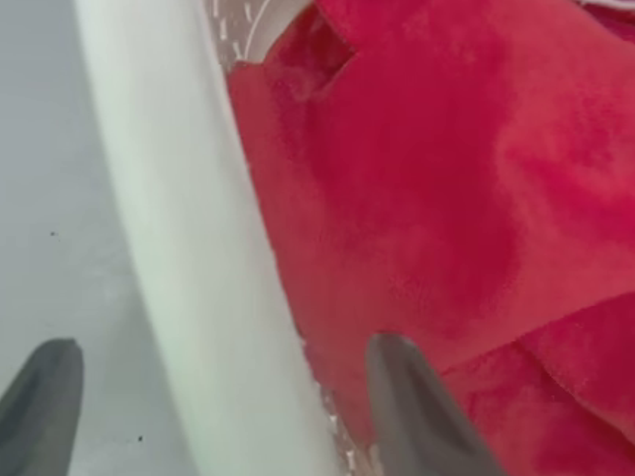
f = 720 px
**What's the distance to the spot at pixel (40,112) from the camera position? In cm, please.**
23.0cm

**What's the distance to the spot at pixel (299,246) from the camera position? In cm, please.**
16.9cm

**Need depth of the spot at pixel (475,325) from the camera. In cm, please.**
14.8cm

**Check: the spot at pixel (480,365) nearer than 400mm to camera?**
Yes

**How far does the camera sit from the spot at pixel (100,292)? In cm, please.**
22.8cm

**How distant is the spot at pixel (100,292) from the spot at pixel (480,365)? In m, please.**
0.122m

